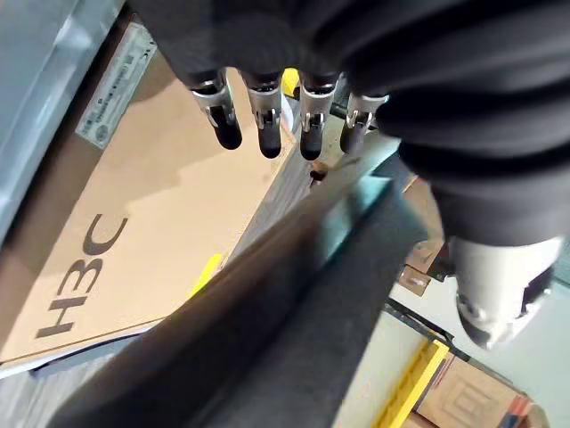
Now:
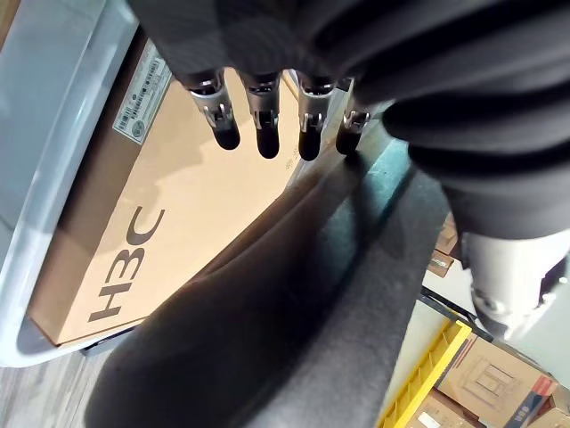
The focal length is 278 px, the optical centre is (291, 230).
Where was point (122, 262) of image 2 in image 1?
[77, 273]
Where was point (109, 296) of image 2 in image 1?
[60, 310]
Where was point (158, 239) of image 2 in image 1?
[120, 249]
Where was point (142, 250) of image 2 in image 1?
[100, 260]
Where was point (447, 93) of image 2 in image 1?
on the gripper
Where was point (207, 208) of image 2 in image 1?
[175, 219]
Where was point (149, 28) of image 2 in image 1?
on the gripper
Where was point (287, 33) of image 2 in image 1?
on the gripper
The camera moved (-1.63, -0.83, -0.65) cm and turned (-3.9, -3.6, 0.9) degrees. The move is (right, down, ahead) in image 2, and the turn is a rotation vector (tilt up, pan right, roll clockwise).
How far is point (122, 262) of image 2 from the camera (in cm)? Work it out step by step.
Match in image 1: (77, 273)
Lens distortion: small
Corrected for the turn = (77, 273) rotated by (3.9, 3.6, -0.9) degrees = (106, 255)
Parallax in x = 106 − 122 = -16 px
Pixels from centre = 106 − 291 = -185 px
Depth = (focal length × move right − pixels from centre × move ahead) ÷ parallax = (278 × (-1.63) − (-185) × (-0.65)) ÷ (-16) = (-453.14 − 120.25) ÷ (-16) = -573.39 ÷ (-16) = 35.8 cm
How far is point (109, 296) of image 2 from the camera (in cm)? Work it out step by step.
Match in image 1: (60, 310)
Lens distortion: small
Corrected for the turn = (60, 310) rotated by (3.9, 3.6, -0.9) degrees = (93, 290)
Parallax in x = 93 − 109 = -16 px
Pixels from centre = 93 − 291 = -198 px
Depth = (focal length × move right − pixels from centre × move ahead) ÷ parallax = (278 × (-1.63) − (-198) × (-0.65)) ÷ (-16) = (-453.14 − 128.7) ÷ (-16) = -581.84 ÷ (-16) = 36.4 cm
